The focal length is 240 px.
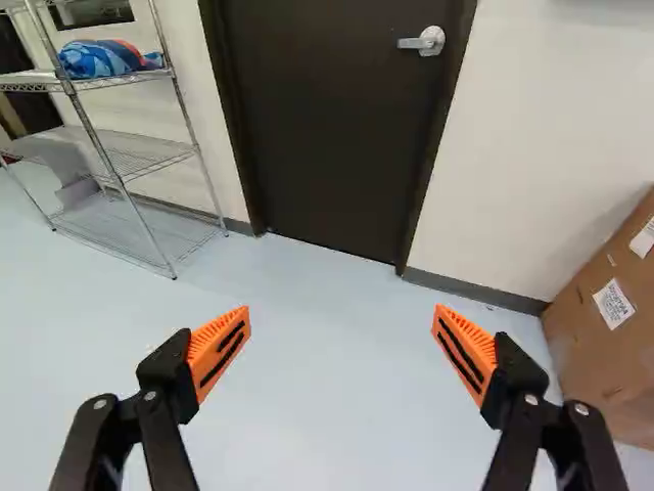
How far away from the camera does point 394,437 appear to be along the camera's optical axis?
786 mm

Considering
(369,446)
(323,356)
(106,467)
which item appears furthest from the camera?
(323,356)

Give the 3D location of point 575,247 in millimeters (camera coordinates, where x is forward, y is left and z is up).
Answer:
(919, -927, 39)

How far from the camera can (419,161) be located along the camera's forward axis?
102.6 cm

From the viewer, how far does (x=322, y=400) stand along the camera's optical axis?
866mm

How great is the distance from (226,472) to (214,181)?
1.379 m

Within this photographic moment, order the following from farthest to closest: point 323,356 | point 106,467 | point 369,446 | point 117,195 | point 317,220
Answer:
point 117,195 > point 317,220 > point 323,356 > point 369,446 > point 106,467

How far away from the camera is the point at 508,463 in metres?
0.080

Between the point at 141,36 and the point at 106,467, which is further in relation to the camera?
the point at 141,36

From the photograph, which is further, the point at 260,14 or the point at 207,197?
the point at 207,197

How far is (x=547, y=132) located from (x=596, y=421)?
0.988 meters

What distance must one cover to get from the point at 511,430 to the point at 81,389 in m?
1.324

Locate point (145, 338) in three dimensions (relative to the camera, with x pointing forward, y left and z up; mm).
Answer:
(1027, 805, -344)

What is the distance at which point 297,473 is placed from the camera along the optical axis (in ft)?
2.333

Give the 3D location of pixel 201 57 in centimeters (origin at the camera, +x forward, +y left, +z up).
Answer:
(101.1, 56.0, 83.8)

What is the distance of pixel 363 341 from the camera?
104.8 centimetres

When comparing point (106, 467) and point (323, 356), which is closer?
point (106, 467)

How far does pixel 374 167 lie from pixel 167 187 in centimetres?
141.9

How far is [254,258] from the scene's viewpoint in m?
1.442

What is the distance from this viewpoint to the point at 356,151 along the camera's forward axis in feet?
3.623

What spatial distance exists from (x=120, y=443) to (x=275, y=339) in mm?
994

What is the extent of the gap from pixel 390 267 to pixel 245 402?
0.952 meters

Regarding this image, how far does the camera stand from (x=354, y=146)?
1094mm
